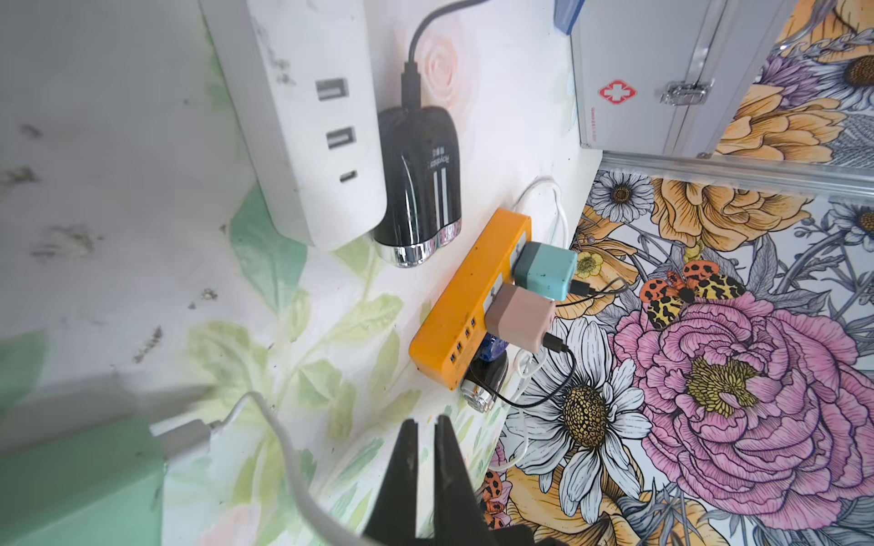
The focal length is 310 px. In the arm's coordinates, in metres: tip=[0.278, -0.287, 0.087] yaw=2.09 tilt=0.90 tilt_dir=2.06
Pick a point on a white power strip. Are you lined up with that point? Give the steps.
White power strip: at (292, 50)
Spot straight below the gripper: (287, 326)
Gap right in the image ≈ 0.010 m
Gap up in the image ≈ 0.099 m
Image right, in the arm's axes = (cos(yaw), sin(yaw)) = (cos(2.09), sin(2.09)) = (-0.496, 0.868)
Image up, in the arm's axes = (-sin(yaw), cos(yaw)) = (-0.868, -0.496)
Move = gap right × image right + gap up × image up = 0.010 × (-0.496, 0.868) + 0.099 × (-0.868, -0.496) = (-0.091, -0.040) m
Target = tip + move = (0.278, -0.287) + (-0.091, -0.040) = (0.187, -0.327) m
Length of the move = √((-0.091)² + (-0.040)²) = 0.099 m
Lined up (within 0.02 m)? 0.099 ≥ 0.02, so no
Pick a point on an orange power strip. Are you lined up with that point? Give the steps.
Orange power strip: at (447, 340)
Spot straight below the gripper: (287, 326)
Gap right in the image ≈ 0.101 m
Gap up in the image ≈ -0.066 m
Image right, in the arm's axes = (cos(yaw), sin(yaw)) = (cos(2.09), sin(2.09)) = (-0.496, 0.868)
Image up, in the arm's axes = (-sin(yaw), cos(yaw)) = (-0.868, -0.496)
Move = gap right × image right + gap up × image up = 0.101 × (-0.496, 0.868) + (-0.066) × (-0.868, -0.496) = (0.007, 0.120) m
Target = tip + move = (0.278, -0.287) + (0.007, 0.120) = (0.285, -0.167) m
Length of the move = √(0.007² + 0.120²) = 0.120 m
Lined up (within 0.02 m)? 0.120 ≥ 0.02, so no
